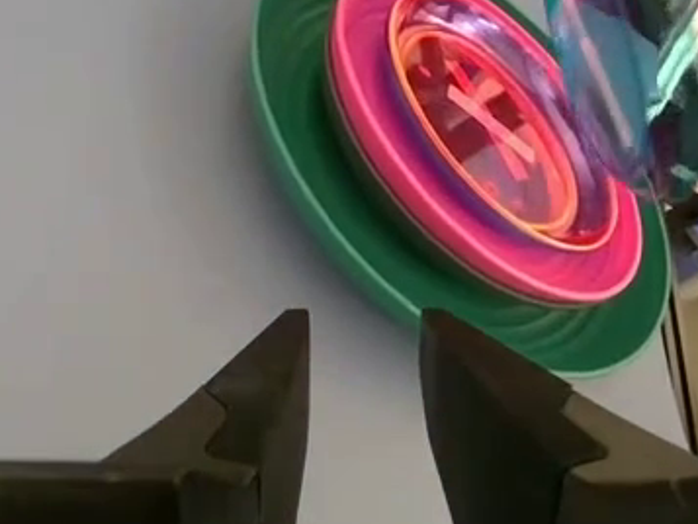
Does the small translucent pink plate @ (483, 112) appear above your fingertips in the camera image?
yes
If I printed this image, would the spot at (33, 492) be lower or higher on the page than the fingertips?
lower
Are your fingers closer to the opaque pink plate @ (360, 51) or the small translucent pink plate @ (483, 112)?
opaque pink plate
